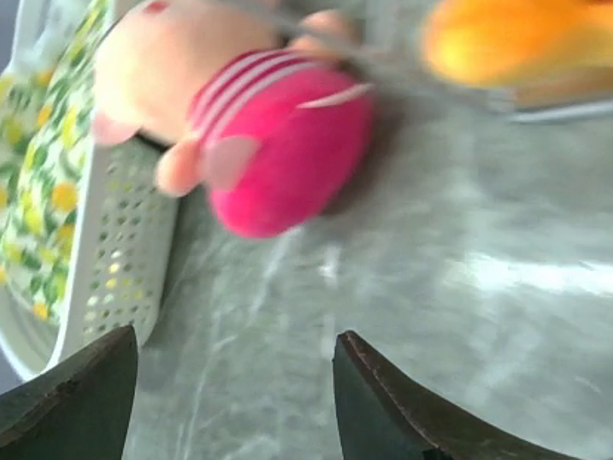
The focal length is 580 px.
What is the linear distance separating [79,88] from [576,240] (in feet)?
1.133

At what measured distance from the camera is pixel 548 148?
0.236m

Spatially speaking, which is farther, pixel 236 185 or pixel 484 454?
pixel 236 185

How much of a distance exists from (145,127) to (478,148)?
7.12 inches

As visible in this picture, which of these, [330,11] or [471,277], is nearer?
[471,277]

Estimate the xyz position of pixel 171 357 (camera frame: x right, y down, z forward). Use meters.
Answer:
(-0.104, 0.098, 0.435)

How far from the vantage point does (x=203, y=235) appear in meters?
0.415

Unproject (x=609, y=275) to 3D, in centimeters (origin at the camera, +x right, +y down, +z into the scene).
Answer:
(10.6, 1.7, 21.4)

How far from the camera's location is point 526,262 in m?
0.237

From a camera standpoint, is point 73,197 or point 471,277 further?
point 73,197

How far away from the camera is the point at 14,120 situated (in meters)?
0.511

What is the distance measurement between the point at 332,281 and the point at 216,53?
0.133 m

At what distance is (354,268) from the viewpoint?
0.305m

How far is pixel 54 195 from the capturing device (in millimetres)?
433

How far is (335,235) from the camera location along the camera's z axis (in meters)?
0.317

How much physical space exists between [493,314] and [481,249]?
2.8cm

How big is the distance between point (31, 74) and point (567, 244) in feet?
1.519

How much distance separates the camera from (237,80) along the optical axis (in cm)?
29.0

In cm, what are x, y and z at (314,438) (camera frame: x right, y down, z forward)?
(0.4, 11.4, 31.3)

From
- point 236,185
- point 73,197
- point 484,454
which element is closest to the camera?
point 484,454

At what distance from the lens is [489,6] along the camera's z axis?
0.168m

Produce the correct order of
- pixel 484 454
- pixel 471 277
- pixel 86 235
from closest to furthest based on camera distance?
pixel 484 454 < pixel 471 277 < pixel 86 235

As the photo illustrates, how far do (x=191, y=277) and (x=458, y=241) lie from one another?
8.76 inches
